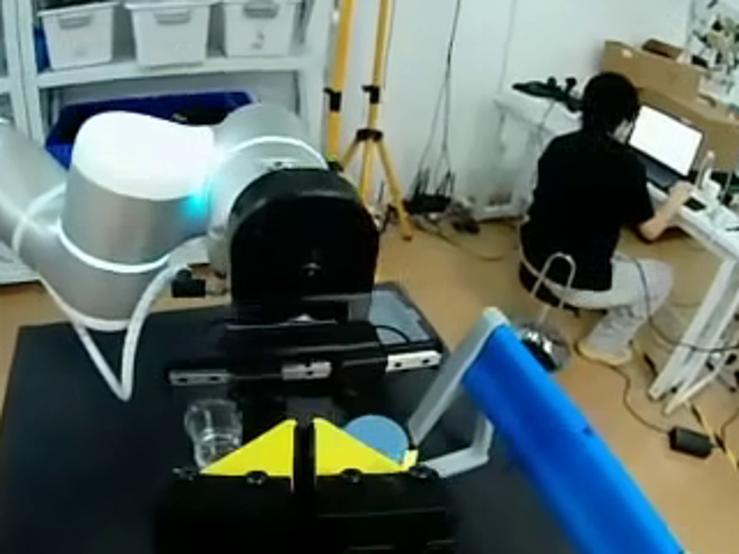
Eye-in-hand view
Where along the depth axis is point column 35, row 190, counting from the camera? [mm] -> 337 millimetres.
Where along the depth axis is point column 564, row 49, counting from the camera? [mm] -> 2711 millimetres.
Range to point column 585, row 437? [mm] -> 330 millimetres.
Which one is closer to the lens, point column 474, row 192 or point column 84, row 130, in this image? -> Point column 84, row 130.
